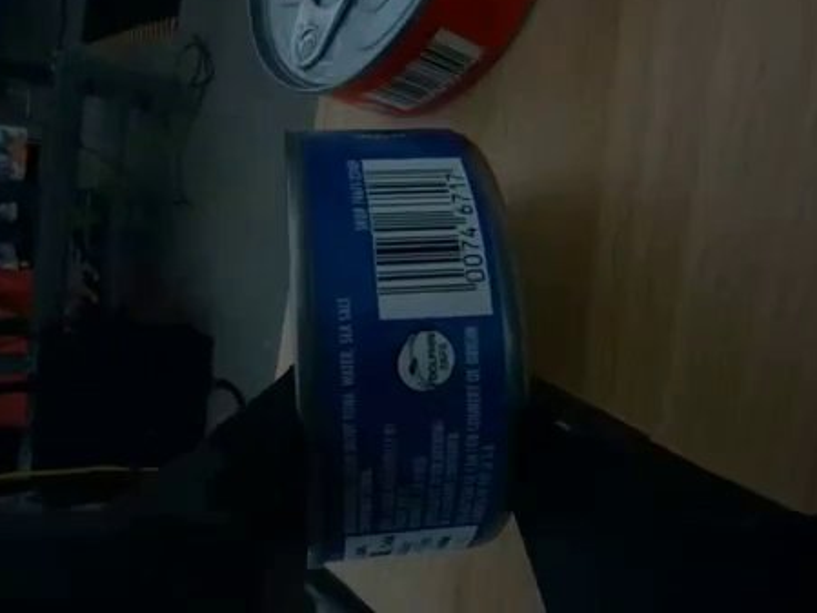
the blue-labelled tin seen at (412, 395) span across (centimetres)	3
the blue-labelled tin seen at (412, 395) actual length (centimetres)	7
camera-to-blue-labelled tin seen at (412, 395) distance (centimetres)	8
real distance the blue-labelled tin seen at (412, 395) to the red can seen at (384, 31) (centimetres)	9
